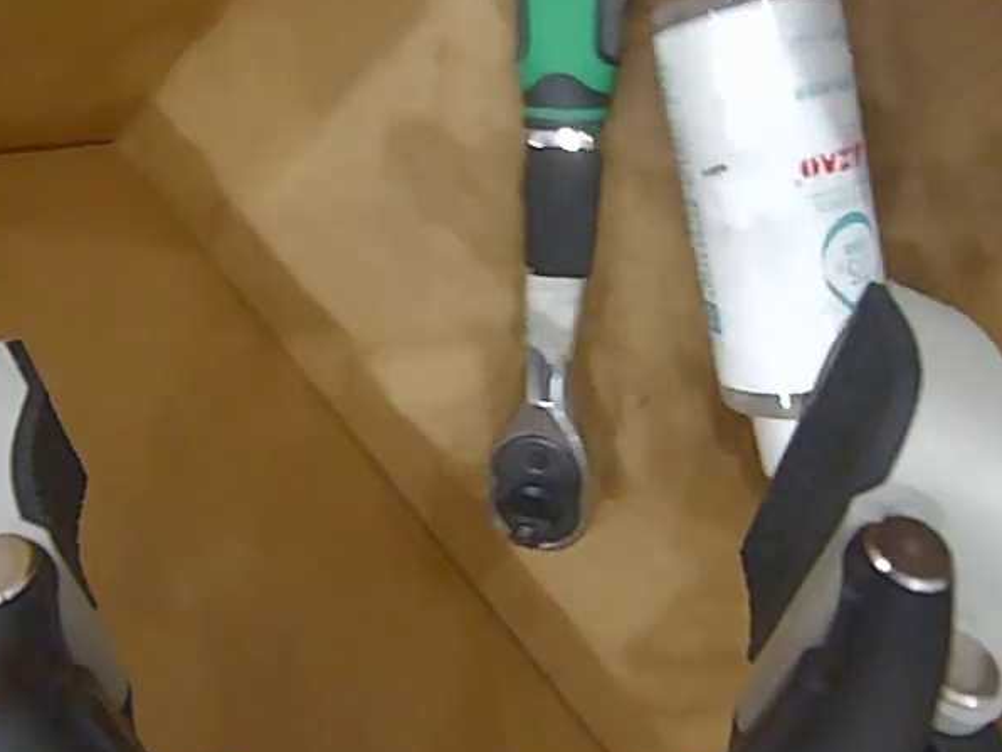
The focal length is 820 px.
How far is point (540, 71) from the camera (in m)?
0.194
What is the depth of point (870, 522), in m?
0.074
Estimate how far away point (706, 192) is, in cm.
18.2
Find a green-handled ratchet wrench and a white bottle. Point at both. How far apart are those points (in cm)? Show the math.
Green-handled ratchet wrench: pixel (569, 78), depth: about 19.3 cm
White bottle: pixel (772, 184), depth: about 17.4 cm
Gap in the image plane: about 4.9 cm
Depth gap = 19.3 - 17.4 = 1.9 cm
Total distance = sqrt(gap in the image plane^2 + depth gap^2) = sqrt(4.9^2 + 1.9^2) = 5.3 cm
